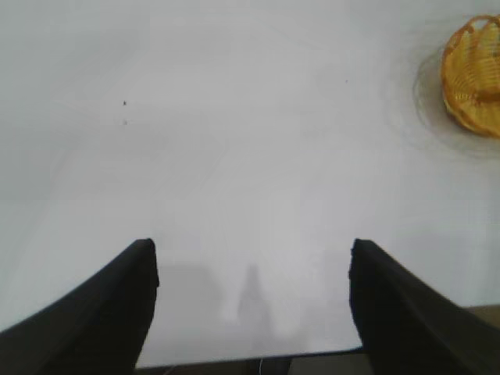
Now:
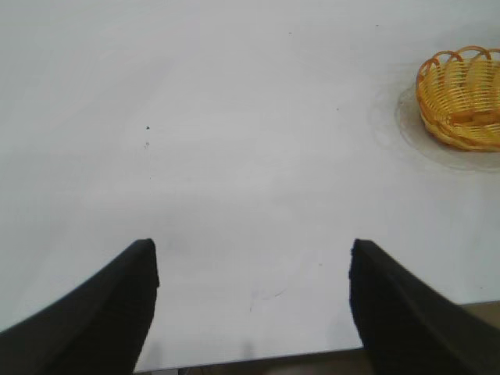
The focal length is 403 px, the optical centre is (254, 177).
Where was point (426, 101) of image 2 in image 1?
[452, 78]
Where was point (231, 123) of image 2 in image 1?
[223, 97]
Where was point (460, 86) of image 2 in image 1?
[494, 56]
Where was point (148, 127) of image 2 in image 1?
[125, 103]
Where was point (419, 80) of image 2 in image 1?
[446, 54]
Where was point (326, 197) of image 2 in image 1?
[326, 190]
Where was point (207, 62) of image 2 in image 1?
[196, 16]
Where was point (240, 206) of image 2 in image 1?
[230, 200]
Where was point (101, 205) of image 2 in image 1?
[77, 196]
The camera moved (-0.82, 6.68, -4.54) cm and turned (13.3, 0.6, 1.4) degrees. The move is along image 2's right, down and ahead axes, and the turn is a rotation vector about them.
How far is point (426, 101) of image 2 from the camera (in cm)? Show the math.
Same point in image 1: (452, 78)
Lens distortion: small
With the camera's turn undone = (452, 78) rotated by (-13.3, -0.6, -1.4) degrees = (440, 169)
Shift in y = 169 - 101 = 68 px
Pixels from centre = 169 - 177 = -8 px
Depth = (focal length * move down - pixels from centre * move ahead) / shift = (403 * 6.68 - (-8) * (-4.54)) / 68 = (2692.04 - 36.32) / 68 = 2655.72 / 68 = 39.1 cm
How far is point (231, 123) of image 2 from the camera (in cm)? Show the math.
Same point in image 1: (223, 97)
Lens distortion: small
With the camera's turn undone = (223, 97) rotated by (-13.3, -0.6, -1.4) degrees = (219, 192)
Shift in y = 192 - 123 = 69 px
Pixels from centre = 192 - 177 = 15 px
Depth = (focal length * move down - pixels from centre * move ahead) / shift = (403 * 6.68 - 15 * (-4.54)) / 69 = (2692.04 - (-68.1)) / 69 = 2760.14 / 69 = 40.0 cm
